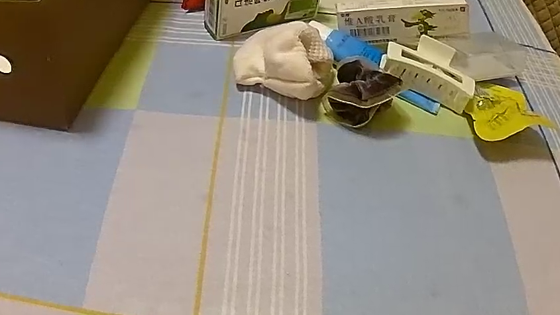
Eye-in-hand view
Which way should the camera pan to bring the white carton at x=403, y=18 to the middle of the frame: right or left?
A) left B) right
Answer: B
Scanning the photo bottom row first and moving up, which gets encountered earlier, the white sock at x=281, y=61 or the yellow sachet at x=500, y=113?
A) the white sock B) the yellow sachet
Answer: B
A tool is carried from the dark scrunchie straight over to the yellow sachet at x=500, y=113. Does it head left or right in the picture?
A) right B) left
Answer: A
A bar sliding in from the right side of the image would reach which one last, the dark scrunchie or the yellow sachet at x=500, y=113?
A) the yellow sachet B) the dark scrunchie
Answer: B
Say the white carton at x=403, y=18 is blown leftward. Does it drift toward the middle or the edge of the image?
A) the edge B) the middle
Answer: B
